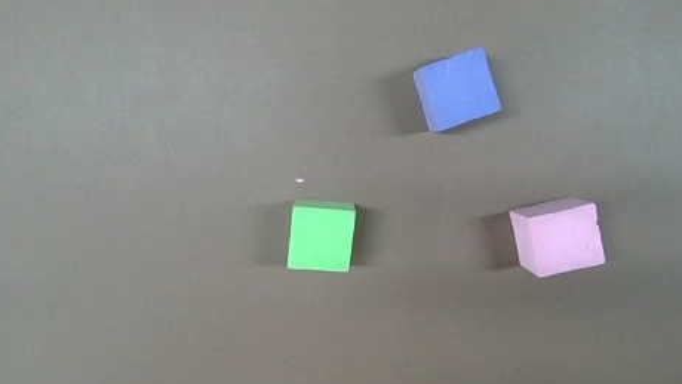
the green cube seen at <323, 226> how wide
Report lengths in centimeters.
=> 5.8 centimeters, roughly.
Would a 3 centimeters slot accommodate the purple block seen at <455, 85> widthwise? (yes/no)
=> no
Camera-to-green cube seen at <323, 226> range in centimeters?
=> About 54.6 centimeters from the camera.
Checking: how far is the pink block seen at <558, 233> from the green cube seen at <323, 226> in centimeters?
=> approx 21.9 centimeters
